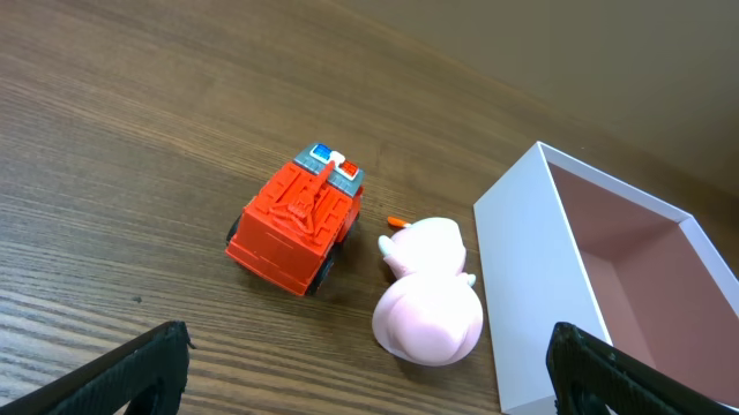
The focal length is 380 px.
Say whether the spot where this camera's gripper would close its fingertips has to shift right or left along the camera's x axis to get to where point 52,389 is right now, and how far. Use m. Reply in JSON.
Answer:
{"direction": "left", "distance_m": 0.052}

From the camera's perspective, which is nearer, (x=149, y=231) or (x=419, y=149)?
(x=149, y=231)

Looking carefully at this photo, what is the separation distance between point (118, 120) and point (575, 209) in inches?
15.60

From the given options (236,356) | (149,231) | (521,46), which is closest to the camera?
(236,356)

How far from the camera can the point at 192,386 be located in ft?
0.610

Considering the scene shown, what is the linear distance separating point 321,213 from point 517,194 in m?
0.188

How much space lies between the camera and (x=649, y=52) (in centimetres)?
57.8

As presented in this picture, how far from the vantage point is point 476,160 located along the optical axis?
433 mm

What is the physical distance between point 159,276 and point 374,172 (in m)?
0.195

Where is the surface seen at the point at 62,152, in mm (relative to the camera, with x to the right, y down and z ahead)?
(-192, -35, 231)

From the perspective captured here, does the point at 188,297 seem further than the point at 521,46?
No

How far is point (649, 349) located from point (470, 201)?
0.216 metres

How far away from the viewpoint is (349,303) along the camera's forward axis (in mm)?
251

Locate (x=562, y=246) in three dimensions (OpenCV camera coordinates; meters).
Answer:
(0.128, 0.025, 0.248)

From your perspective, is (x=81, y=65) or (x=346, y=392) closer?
(x=346, y=392)

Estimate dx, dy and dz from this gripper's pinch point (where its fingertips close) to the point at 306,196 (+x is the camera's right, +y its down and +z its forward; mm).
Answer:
(-32, -40, 98)

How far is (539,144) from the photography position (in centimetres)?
31.5

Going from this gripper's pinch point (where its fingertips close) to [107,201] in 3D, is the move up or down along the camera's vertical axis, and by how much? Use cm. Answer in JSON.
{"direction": "up", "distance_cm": 3.8}

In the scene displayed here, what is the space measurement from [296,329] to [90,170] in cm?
16.2

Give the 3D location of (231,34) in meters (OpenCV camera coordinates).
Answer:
(-0.143, -0.180, 0.383)

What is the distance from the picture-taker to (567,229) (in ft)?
0.817

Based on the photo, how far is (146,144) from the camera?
0.855 feet

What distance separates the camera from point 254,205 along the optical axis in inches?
7.40

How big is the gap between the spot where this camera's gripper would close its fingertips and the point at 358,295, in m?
0.165

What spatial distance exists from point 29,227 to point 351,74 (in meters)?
0.329

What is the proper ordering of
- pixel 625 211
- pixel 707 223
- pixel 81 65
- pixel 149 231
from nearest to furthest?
pixel 149 231 → pixel 81 65 → pixel 625 211 → pixel 707 223

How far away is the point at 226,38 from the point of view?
1.231 ft
